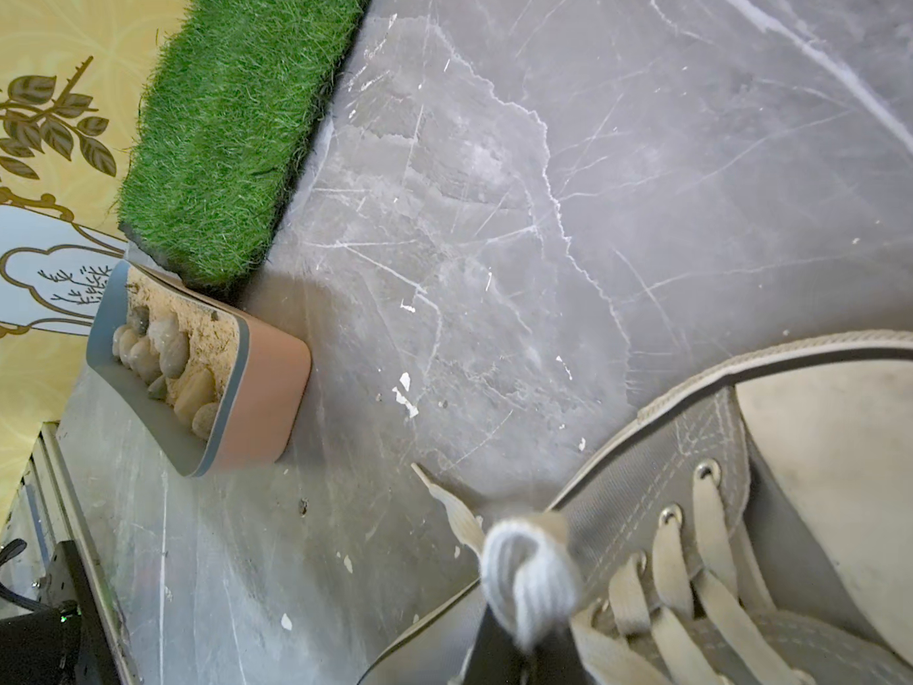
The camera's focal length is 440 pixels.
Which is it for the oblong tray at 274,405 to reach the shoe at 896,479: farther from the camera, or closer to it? closer
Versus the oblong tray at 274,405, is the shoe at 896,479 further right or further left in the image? right
